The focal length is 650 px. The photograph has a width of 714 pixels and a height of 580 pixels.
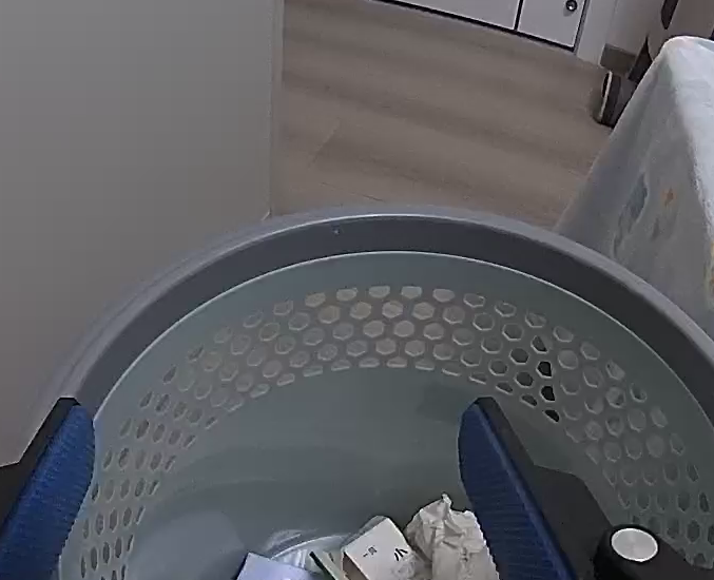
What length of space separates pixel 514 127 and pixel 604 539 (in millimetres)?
1243

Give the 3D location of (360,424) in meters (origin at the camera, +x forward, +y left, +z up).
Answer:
(0.342, -0.002, -0.071)

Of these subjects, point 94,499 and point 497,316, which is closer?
point 94,499

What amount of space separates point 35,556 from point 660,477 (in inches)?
9.79

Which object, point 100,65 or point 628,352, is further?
point 100,65

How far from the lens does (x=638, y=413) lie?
262 millimetres

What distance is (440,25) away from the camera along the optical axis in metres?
1.538

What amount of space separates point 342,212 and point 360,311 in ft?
0.169

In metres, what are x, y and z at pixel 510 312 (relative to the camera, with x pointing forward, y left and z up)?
(0.287, -0.069, -0.010)

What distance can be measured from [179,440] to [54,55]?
11.07 inches

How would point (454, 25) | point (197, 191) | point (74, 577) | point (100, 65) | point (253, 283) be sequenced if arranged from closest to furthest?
1. point (74, 577)
2. point (253, 283)
3. point (100, 65)
4. point (197, 191)
5. point (454, 25)

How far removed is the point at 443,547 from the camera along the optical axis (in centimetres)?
34.2

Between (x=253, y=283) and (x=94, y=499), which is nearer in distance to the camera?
(x=94, y=499)

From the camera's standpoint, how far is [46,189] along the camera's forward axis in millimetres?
430

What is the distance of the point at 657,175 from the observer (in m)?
0.436

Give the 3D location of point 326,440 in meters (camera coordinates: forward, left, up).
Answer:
(0.342, 0.015, -0.080)

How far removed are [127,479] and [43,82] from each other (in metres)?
0.287

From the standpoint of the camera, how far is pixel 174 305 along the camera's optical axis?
0.233 meters

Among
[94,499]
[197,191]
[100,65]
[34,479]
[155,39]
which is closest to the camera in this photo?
[34,479]

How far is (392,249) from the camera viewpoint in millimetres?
276

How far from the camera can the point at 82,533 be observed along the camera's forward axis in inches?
7.61

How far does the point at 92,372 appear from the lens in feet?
0.657

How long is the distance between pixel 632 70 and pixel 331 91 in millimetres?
739
